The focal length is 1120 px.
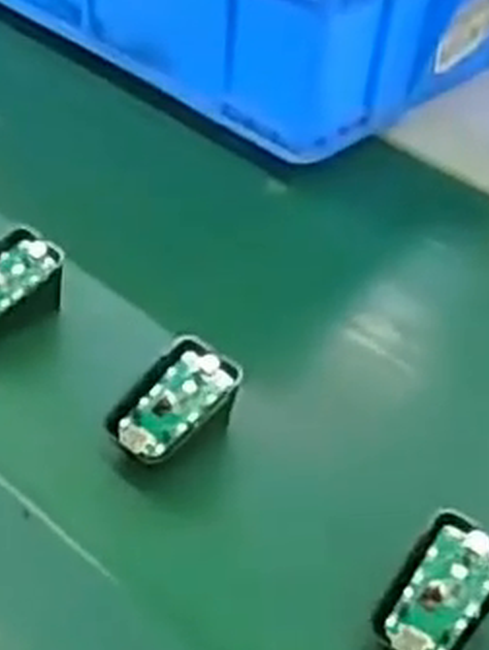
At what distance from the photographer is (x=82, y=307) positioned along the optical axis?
0.658 metres

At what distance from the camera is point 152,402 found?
0.570 metres

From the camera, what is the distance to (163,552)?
1.865ft

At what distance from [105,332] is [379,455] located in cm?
43.3

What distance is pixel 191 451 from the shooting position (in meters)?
0.573

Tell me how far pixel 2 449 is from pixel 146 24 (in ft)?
1.179

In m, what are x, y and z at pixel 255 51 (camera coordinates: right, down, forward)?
(0.007, -0.181, 0.746)

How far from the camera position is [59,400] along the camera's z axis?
24.17 inches

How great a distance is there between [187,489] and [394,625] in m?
0.138

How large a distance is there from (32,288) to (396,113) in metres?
0.330

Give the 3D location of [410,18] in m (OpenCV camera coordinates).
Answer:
(0.112, -0.208, 0.765)

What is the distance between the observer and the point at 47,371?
62.7cm

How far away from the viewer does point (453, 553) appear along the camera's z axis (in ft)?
1.646

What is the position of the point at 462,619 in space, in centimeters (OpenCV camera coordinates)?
(9.4, 12.8, 48.3)

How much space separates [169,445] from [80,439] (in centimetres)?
6.6

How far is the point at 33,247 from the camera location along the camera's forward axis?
0.639 meters

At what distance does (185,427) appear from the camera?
560 millimetres
